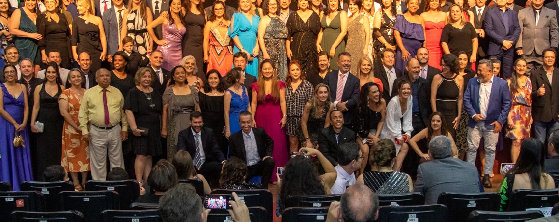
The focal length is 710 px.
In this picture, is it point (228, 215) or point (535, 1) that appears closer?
point (228, 215)

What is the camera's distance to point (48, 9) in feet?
27.1

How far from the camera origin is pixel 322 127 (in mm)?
7320

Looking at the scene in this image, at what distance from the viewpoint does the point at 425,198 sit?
4.92 m

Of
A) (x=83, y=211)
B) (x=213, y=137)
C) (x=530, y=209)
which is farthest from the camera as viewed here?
(x=213, y=137)

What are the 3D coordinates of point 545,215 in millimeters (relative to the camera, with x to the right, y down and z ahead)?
(1541, 607, 4101)

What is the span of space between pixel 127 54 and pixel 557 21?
524 centimetres

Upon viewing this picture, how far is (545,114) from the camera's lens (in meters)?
7.68

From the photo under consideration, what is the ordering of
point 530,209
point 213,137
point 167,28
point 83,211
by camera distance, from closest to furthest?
point 530,209 < point 83,211 < point 213,137 < point 167,28

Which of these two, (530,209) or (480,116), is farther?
(480,116)

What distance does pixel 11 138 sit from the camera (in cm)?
734

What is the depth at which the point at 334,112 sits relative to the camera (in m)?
6.87

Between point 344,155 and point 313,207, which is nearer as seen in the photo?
point 313,207

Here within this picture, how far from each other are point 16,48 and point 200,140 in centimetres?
268

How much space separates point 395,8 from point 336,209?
5.89 metres

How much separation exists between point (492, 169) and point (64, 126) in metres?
4.70

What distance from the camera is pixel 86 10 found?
8383mm

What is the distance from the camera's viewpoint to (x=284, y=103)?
7.70 m

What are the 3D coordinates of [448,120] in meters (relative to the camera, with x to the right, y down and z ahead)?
(1.80, 0.10, 7.54)

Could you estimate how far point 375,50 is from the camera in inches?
336

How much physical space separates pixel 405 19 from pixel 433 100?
1.42 m

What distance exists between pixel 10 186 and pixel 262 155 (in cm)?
250

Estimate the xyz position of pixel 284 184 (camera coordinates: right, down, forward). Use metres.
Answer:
(0.03, 0.49, 4.69)
